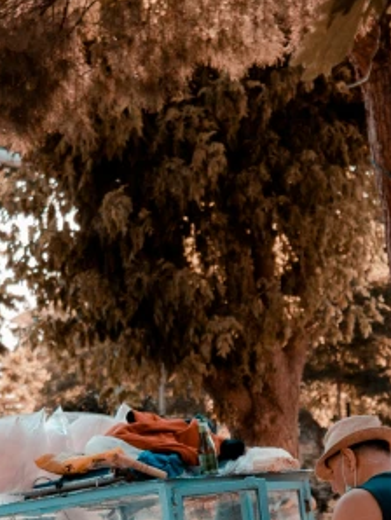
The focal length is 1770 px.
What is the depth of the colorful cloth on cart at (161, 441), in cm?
590.2
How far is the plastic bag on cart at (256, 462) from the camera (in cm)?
612.5
